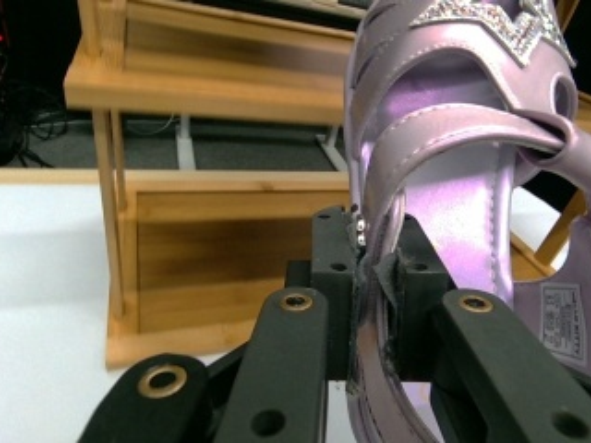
Operator: How far back from the lens is the spot at (241, 130)?
Robot: roughly 2.145 m
Operator: Given 0.4 m, is the spot at (109, 172) nearer the camera than that?
Robot: yes
Operator: Guess how far the spot at (45, 353) is from the lens.
Robot: roughly 0.278 m
Operator: Taking depth into account, what's the distance between the spot at (438, 274) and the spot at (196, 161)?
Robot: roughly 1.793 m
